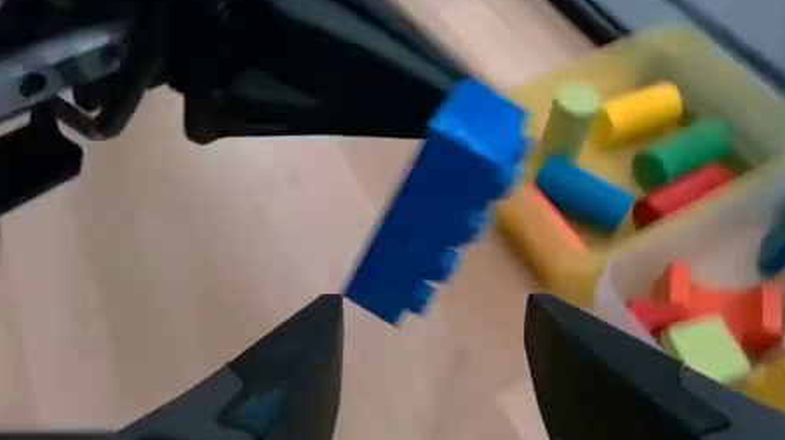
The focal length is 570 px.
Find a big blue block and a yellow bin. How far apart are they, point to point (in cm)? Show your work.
Big blue block: at (476, 146), depth ≈ 12.1 cm
Yellow bin: at (676, 56), depth ≈ 40.3 cm
Offset across the image ≈ 21.8 cm
Depth offset = 40.3 − 12.1 = 28.2 cm
Distance = √(offset across the image² + depth offset²) = √(21.8² + 28.2²) = 35.6 cm
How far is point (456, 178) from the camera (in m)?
0.125
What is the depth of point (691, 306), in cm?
32.3
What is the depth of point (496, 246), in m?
0.377
